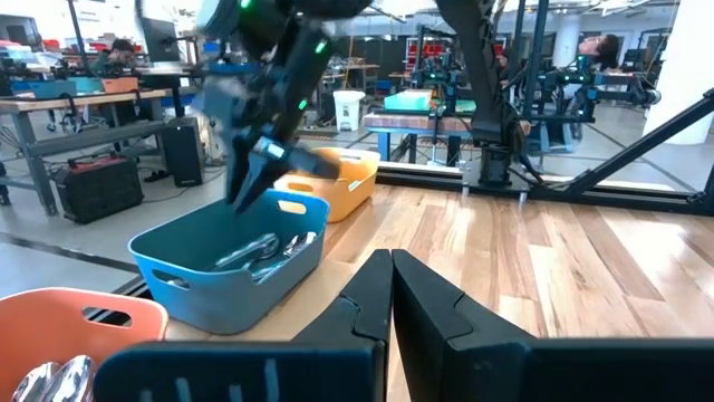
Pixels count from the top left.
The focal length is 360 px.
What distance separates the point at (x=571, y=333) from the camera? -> 13.8 inches.
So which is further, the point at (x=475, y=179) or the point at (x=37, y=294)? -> The point at (x=475, y=179).
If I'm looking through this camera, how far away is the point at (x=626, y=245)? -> 20.5 inches.
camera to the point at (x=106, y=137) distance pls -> 122.5 inches.
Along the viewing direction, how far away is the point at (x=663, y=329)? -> 14.0 inches.
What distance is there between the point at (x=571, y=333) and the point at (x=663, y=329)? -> 3.7 inches.
